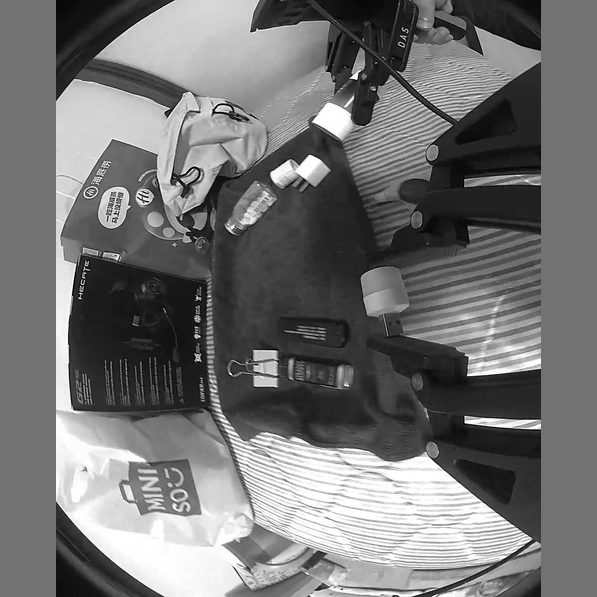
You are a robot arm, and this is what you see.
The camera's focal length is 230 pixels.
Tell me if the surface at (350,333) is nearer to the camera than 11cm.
No
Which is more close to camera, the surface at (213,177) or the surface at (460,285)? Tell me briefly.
The surface at (460,285), it seems.
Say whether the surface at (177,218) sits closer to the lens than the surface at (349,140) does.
No
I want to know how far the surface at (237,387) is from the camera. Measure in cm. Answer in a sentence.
I'd say 25.6cm.
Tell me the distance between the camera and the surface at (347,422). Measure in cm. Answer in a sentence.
The camera is 15.9cm from the surface at (347,422).
